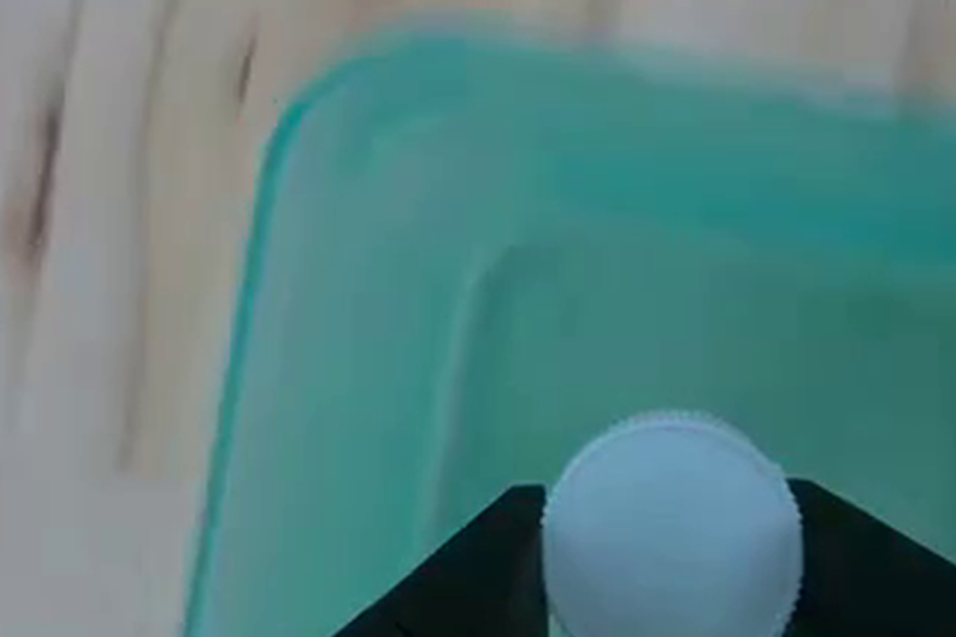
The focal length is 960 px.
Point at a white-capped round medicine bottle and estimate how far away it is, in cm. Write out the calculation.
Location: (671, 550)
Edge pixels: (544, 551), (801, 551)
Size in pixels = 801 - 544 = 257 px
True size ≈ 2.5 cm
Depth = focal length * true size / size in pixels = 960 * 2.5 / 257 = 9.3 cm
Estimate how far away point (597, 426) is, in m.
0.16
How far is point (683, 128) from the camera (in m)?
0.16
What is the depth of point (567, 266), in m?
0.17
